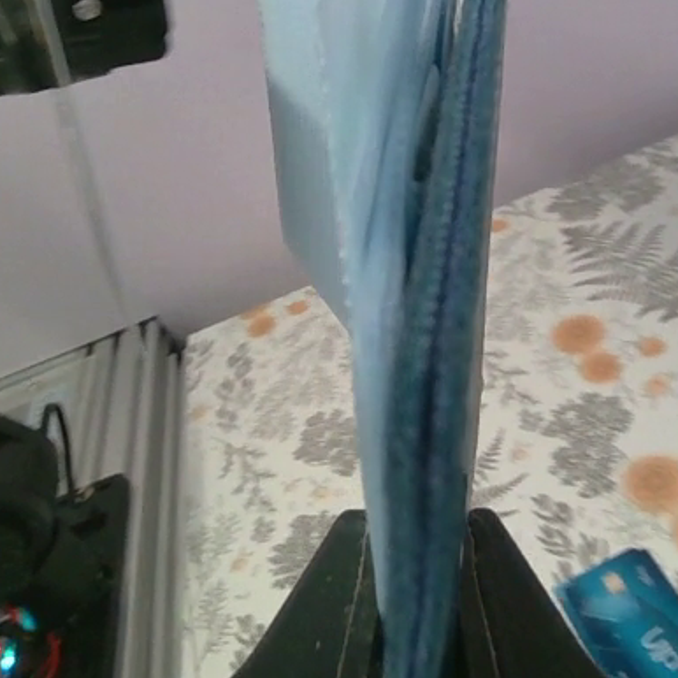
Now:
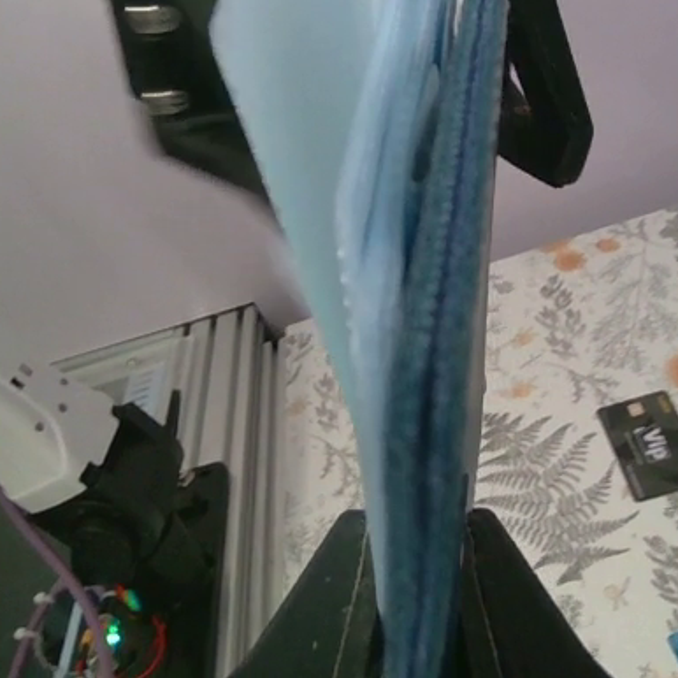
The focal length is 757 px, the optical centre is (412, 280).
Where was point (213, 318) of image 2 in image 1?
[116, 335]
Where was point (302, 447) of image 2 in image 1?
[203, 450]
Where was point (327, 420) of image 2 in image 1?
[227, 422]
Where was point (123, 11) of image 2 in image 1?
moved
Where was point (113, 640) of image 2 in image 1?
[7, 664]
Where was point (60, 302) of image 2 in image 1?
out of view
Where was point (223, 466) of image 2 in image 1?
[124, 477]
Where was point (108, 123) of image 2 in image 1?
out of view
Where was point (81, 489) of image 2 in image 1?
out of view
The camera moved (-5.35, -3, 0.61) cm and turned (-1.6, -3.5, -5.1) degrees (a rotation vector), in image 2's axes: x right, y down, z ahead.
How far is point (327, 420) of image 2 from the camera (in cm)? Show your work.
Same point in image 1: (227, 422)
Lens distortion: small
Corrected for the turn = (227, 422) rotated by (1.6, 3.5, 5.1) degrees = (265, 384)
Disparity in x = 265 - 327 = -62 px
Pixels from centre = 265 - 412 = -147 px
Depth = (focal length * move right - pixels from centre * move ahead) / disparity = (757 * (-5.35) - (-147) * 0.61) / (-62) = (-4049.95 - (-89.67)) / (-62) = -3960.28 / (-62) = 63.9 cm
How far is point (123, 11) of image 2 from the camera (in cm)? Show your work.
Same point in image 1: it moved, so can't triangulate
Depth ~ 16.4 cm
